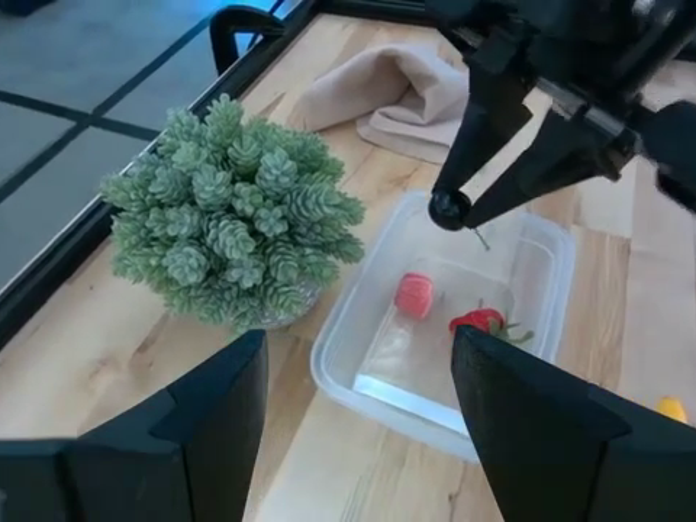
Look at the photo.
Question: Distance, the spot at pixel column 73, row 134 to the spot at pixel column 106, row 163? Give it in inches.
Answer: 12.1in

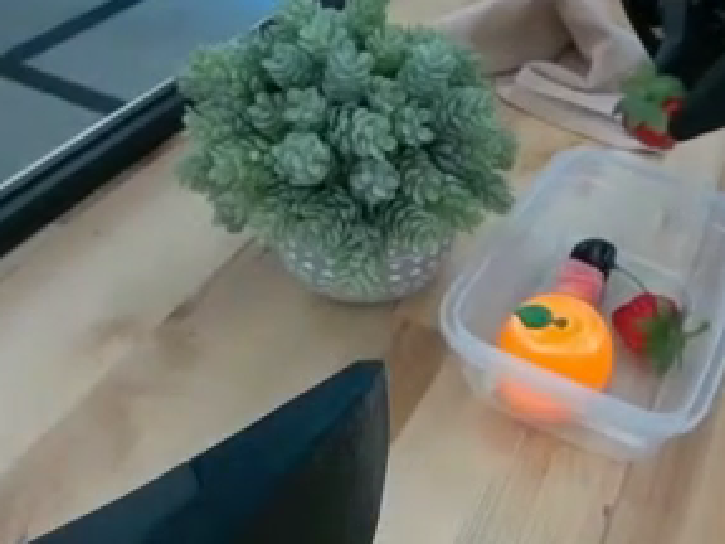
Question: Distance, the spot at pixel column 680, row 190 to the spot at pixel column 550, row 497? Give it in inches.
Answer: 7.8in

